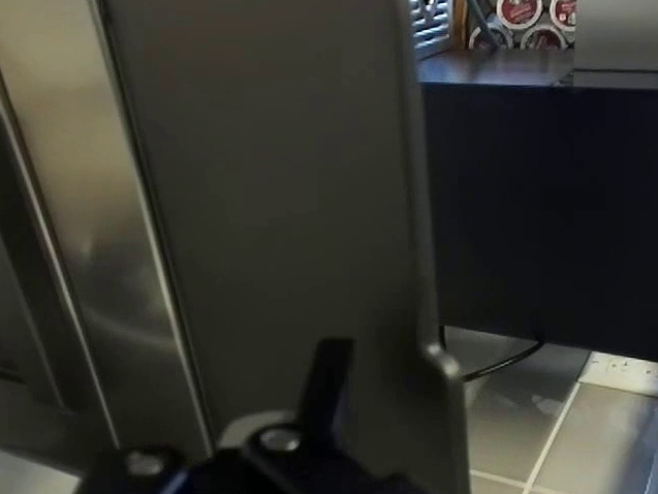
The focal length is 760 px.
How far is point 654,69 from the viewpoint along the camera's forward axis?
0.599 metres

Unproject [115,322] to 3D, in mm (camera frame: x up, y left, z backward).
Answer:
(-25, 70, -258)

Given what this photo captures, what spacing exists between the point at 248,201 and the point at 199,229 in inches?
1.18

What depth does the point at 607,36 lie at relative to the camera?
61.2 centimetres

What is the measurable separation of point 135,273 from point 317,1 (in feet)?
0.403

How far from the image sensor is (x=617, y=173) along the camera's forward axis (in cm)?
57.5

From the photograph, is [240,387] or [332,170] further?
[240,387]

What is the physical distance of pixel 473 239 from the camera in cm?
66.5

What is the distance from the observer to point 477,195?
2.128ft

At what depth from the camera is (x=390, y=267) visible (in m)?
0.157

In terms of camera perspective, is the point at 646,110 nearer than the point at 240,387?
No

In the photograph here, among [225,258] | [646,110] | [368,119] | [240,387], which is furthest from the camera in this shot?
[646,110]

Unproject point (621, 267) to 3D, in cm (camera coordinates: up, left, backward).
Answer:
(-1.6, -24.0, -60.1)

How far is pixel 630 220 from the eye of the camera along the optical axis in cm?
58.3

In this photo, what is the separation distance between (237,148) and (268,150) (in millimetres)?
12

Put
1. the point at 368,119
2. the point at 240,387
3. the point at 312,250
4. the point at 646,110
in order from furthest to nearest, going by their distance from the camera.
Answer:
the point at 646,110 → the point at 240,387 → the point at 312,250 → the point at 368,119

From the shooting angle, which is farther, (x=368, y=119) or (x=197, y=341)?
(x=197, y=341)

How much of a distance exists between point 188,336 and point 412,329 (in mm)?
108

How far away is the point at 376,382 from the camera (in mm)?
174

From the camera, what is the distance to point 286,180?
0.175 meters

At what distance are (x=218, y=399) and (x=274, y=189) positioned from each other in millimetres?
96

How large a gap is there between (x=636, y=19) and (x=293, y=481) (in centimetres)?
59.2

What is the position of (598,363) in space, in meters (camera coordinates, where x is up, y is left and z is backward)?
(-0.140, -0.326, -0.882)
